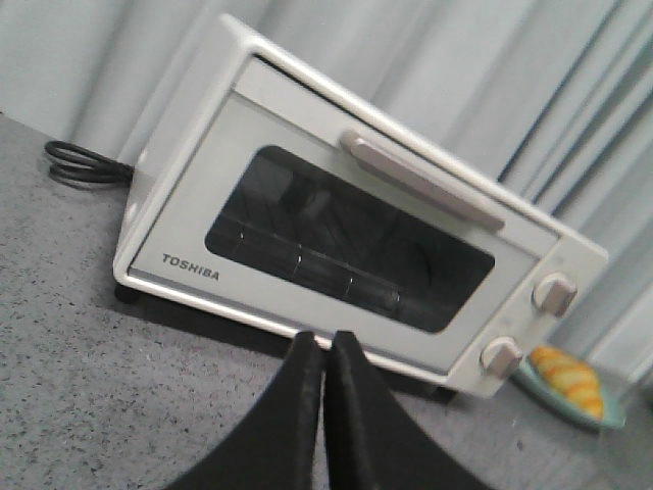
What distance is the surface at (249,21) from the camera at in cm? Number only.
55.7
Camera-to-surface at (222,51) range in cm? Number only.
31.1
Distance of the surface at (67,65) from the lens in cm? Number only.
52.1
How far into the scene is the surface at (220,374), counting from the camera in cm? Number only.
35.2
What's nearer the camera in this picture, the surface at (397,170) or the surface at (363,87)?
surface at (397,170)
